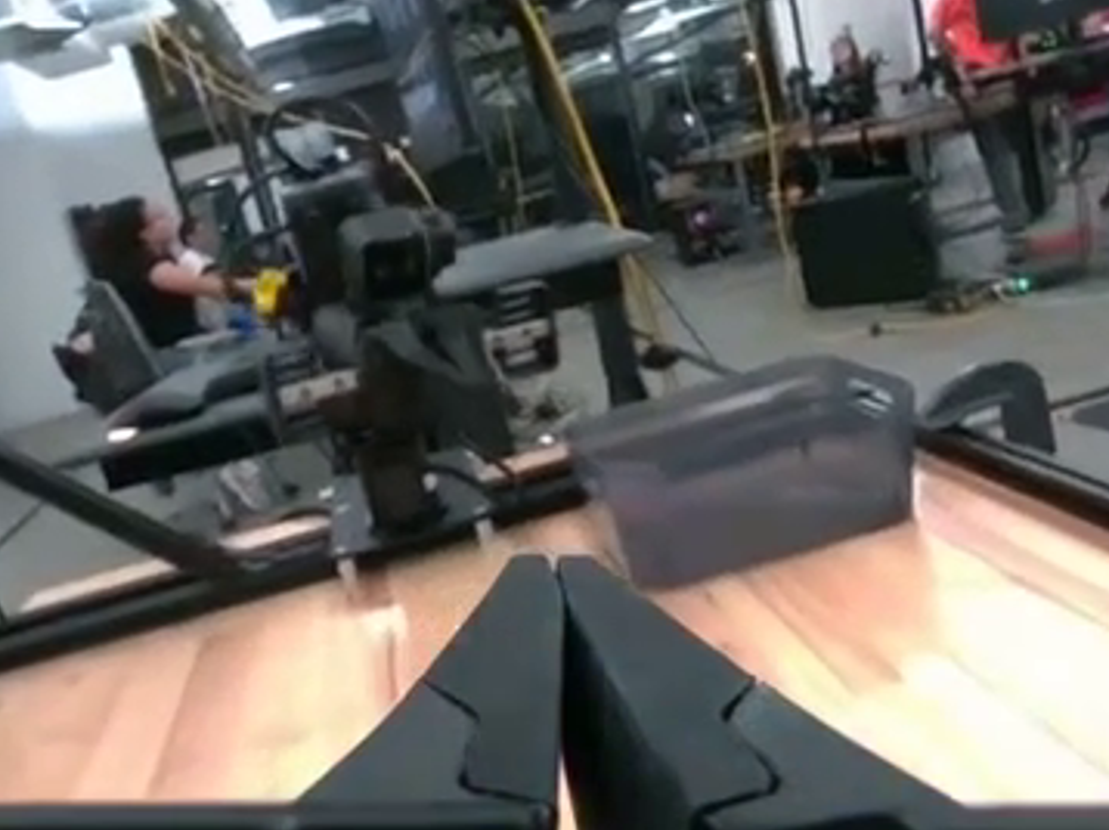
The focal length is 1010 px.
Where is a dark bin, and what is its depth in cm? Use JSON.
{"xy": [745, 472], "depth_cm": 58.4}
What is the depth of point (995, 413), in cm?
69.2
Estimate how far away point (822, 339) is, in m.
4.184
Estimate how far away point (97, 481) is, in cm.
124.3
